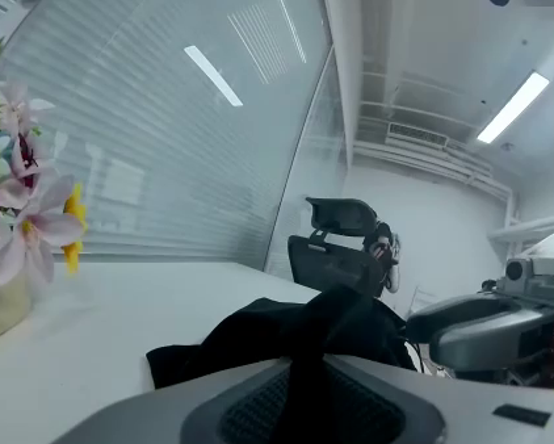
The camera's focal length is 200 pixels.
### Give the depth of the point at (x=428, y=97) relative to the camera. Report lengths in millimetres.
about 2133 millimetres

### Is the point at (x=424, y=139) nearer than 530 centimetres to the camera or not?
yep

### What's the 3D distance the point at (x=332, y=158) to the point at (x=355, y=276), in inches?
about 63.5 inches

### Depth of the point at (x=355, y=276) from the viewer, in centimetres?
about 71.3 centimetres

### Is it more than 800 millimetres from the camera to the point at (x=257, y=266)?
yep

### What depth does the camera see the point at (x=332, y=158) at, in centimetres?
about 202.8 centimetres

